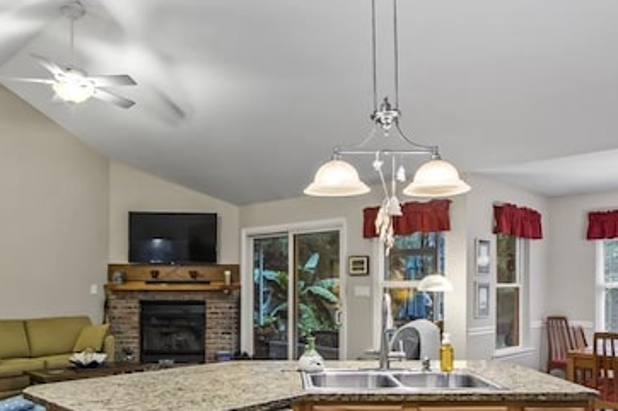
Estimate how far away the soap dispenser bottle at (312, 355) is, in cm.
269.5
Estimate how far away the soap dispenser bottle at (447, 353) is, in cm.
268.0
